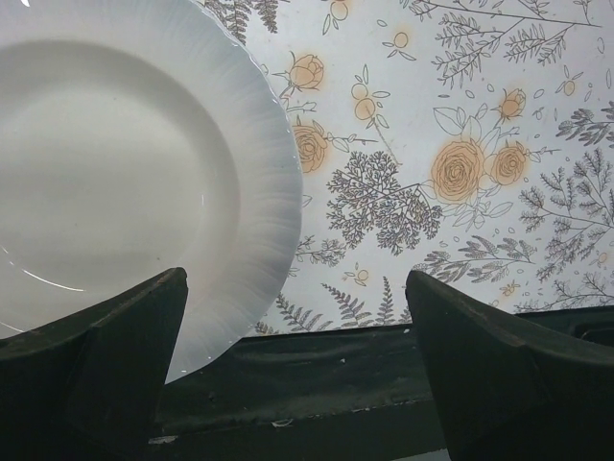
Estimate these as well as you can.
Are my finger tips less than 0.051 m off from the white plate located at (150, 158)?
nope
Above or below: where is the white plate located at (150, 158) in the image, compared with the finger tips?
above
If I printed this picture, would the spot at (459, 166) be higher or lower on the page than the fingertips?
higher
